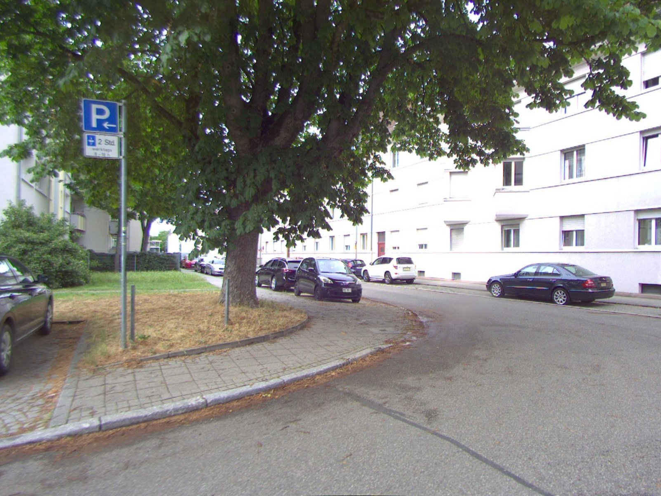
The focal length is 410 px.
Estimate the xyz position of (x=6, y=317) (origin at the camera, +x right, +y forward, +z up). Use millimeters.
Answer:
(-4116, 5490, -847)

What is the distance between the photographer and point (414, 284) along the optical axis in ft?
69.4

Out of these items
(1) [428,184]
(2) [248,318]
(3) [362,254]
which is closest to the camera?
(2) [248,318]

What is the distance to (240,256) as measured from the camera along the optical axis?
8761 millimetres

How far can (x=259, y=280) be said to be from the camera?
20.8 metres

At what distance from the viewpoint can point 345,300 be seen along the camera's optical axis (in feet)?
41.1

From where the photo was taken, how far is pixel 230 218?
845 cm

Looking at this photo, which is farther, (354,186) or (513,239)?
(513,239)

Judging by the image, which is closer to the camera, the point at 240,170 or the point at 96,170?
the point at 240,170

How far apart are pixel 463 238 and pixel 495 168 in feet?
15.8

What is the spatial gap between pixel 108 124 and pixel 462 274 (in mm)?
21284

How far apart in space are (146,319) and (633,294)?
1662 cm

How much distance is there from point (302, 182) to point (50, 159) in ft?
16.4

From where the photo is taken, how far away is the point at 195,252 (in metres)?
7.74

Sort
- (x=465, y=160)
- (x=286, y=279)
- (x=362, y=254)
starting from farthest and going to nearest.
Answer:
1. (x=362, y=254)
2. (x=286, y=279)
3. (x=465, y=160)

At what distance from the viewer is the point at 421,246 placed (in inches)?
1086

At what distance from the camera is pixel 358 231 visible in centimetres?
3522

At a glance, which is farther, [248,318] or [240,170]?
[240,170]

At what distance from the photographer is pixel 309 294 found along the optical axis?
15.1 metres

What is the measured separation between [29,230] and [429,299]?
14.5 metres

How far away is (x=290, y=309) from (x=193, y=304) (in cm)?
194

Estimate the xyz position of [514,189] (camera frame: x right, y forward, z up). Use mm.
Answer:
(9389, 20097, 2861)

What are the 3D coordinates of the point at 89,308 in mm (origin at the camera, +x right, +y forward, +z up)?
(-4999, 8827, -1218)
